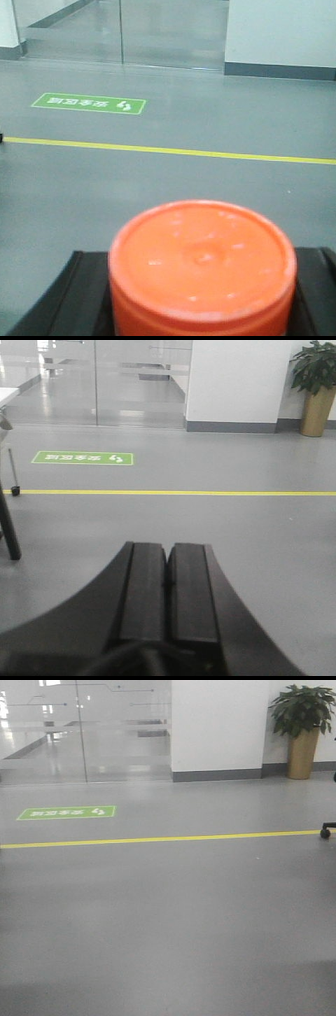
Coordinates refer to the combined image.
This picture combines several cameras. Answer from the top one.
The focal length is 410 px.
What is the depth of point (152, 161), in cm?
224.3
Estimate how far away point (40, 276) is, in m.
1.488
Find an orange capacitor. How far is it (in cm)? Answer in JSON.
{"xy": [202, 271], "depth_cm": 8.9}
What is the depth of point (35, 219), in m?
1.773
